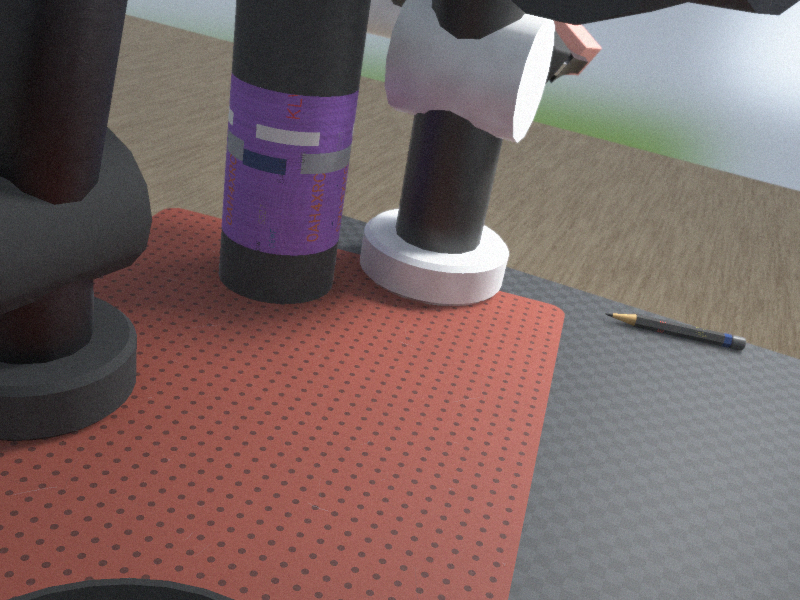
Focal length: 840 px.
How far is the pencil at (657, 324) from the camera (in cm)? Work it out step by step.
Actual size ~ 11.1 cm
Endpoints: (605, 313), (745, 344)
Apparent size = sqrt((745 - 605)**2 + (344 - 313)**2) = 143 px
Distance from the camera = focal length * actual size / apparent size = 840 * 11.1 / 143 = 65.2 cm
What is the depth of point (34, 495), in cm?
41.1
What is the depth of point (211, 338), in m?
0.562
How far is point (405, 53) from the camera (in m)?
0.594
